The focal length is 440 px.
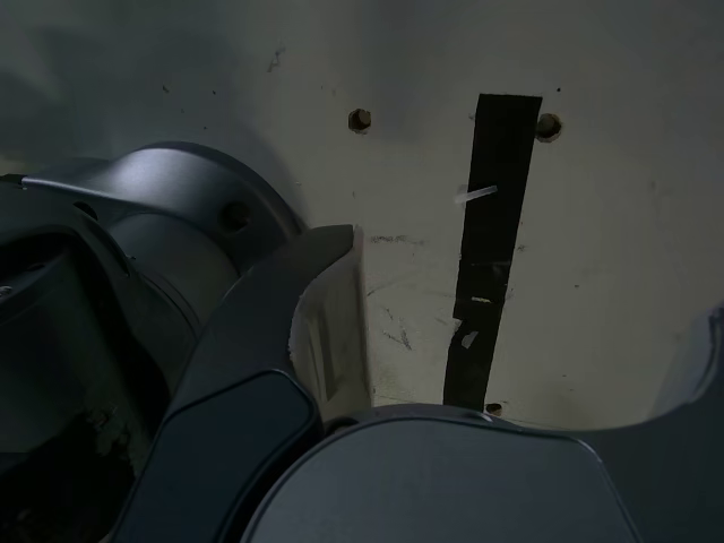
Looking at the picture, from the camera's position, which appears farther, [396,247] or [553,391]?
[553,391]

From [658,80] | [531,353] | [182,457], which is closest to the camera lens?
[182,457]

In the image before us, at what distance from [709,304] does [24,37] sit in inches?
11.34

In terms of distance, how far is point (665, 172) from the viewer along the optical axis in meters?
0.148

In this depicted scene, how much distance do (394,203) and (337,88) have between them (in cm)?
4.8

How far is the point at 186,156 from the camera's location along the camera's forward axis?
0.179 metres

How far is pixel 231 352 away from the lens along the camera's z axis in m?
0.076

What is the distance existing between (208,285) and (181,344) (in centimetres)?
2.7

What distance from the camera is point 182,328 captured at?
0.522ft

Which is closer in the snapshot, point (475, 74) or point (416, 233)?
point (475, 74)

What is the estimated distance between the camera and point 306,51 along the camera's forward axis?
0.154 meters

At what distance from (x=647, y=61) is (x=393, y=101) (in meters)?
0.079

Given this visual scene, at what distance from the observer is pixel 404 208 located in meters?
0.177

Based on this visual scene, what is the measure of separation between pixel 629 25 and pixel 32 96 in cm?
22.8

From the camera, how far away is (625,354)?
0.618 ft

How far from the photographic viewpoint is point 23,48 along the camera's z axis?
6.95 inches

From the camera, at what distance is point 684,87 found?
5.30 inches

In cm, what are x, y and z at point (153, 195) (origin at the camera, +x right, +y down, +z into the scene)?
(-8.3, -3.1, 17.7)

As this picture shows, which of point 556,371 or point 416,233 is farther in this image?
point 556,371

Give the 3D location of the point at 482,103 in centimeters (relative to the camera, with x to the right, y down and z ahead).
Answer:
(4.2, -5.8, 15.0)

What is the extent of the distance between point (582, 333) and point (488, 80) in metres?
0.112

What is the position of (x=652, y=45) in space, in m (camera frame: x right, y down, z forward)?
(0.088, -0.068, 0.131)

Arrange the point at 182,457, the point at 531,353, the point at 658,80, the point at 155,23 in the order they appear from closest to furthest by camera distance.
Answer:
the point at 182,457, the point at 658,80, the point at 155,23, the point at 531,353
